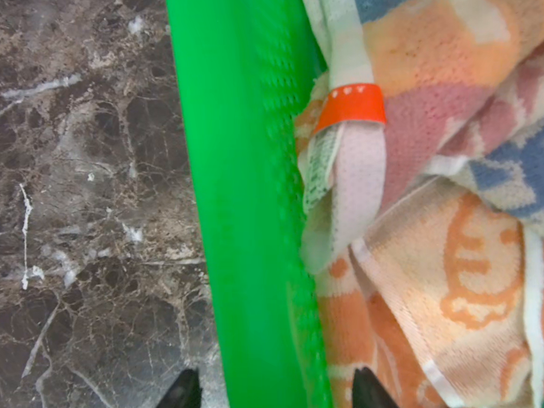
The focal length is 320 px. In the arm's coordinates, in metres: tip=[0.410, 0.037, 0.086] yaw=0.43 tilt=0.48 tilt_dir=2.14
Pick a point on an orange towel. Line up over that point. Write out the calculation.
Orange towel: pixel (460, 314)
Where the gripper would land: (282, 309)
Offset right in the image ≈ 0.071 m
Offset up in the image ≈ 0.010 m
Image right, in the arm's axes = (cos(yaw), sin(yaw)) = (cos(0.43), sin(0.43)) = (0.909, 0.417)
Image up, in the arm's axes = (-sin(yaw), cos(yaw)) = (-0.417, 0.909)
Move = offset right × image right + offset up × image up = 0.071 × (0.909, 0.417) + 0.010 × (-0.417, 0.909) = (0.060, 0.039) m
Goal = tip + move = (0.410, 0.037) + (0.060, 0.039) = (0.470, 0.076) m
Distance to move = √(0.060² + 0.039²) = 0.072 m
Lined up to begin with (within 0.02 m)? 0.072 ≥ 0.02, so no
